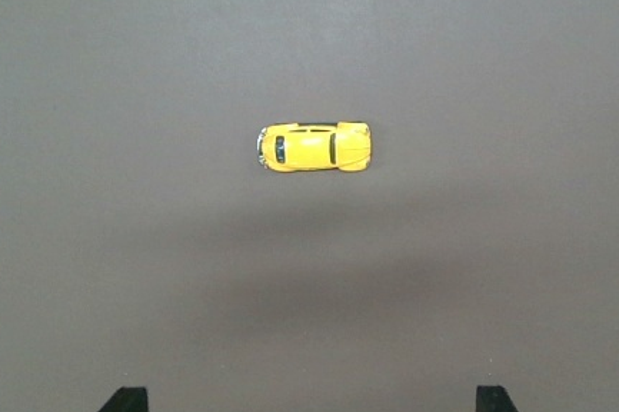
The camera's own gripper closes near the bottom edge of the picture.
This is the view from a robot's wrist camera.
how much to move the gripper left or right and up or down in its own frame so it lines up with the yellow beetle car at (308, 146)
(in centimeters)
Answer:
left by 2.9 cm / up by 6.7 cm
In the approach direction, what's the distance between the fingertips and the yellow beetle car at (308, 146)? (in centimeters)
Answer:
36.5 cm
